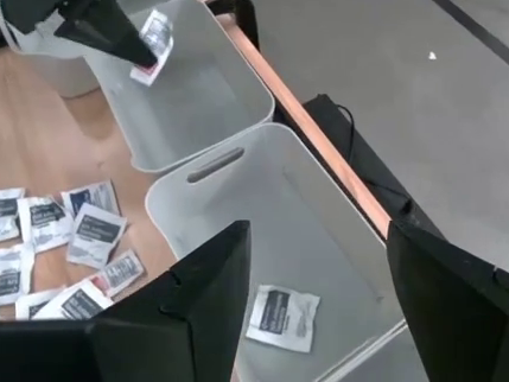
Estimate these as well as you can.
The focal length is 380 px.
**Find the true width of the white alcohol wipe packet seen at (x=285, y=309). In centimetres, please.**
5.2 centimetres or so.

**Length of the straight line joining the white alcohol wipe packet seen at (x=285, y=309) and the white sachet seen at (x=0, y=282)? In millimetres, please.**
Around 264 millimetres.

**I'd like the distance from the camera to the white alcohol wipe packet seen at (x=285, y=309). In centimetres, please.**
About 33.5 centimetres.

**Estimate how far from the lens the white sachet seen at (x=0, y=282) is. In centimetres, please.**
I'd estimate 34.9 centimetres.

